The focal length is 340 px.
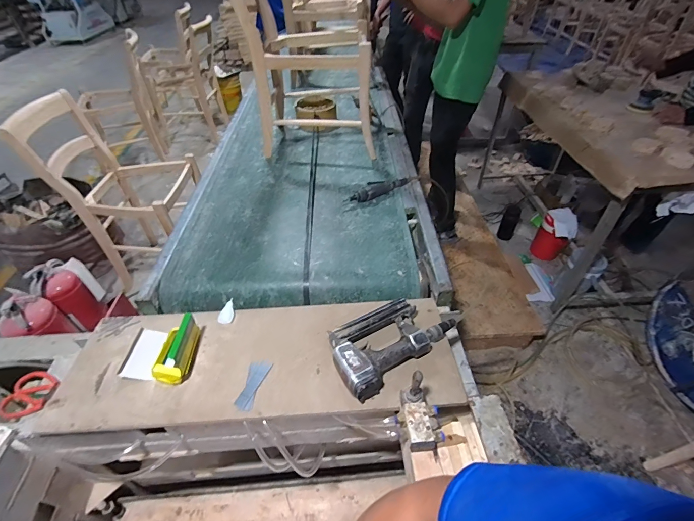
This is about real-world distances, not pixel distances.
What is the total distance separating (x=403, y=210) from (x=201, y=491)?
1.102 metres

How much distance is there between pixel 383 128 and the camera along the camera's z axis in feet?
6.136

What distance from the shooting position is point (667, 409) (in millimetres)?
1444

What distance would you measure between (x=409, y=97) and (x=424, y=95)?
0.450 ft

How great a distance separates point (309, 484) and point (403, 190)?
1.076 metres

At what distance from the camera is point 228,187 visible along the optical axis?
1445 mm

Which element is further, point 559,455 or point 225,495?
point 559,455

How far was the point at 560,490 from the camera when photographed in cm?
22.3

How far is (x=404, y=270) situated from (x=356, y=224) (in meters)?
0.278

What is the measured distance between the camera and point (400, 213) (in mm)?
1302

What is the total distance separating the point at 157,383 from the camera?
0.716m

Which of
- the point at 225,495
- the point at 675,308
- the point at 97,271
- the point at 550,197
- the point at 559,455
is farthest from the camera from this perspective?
the point at 550,197

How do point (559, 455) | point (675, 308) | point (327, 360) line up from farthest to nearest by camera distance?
point (675, 308) > point (559, 455) > point (327, 360)

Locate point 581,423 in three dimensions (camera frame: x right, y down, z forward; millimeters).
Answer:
(955, 665, 1406)

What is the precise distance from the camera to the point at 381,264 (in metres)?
1.107

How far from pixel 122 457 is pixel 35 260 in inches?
67.84

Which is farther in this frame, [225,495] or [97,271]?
[97,271]

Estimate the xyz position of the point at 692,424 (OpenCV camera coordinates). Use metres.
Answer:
(1.397, 0.661, 1.394)

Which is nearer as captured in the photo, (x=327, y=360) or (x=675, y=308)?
(x=327, y=360)

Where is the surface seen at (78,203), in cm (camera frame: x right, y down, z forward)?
(-124.3, -26.5, 160.0)

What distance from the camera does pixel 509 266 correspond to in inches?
75.26

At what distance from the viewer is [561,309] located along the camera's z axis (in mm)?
1775

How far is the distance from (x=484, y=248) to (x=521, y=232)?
1.428ft
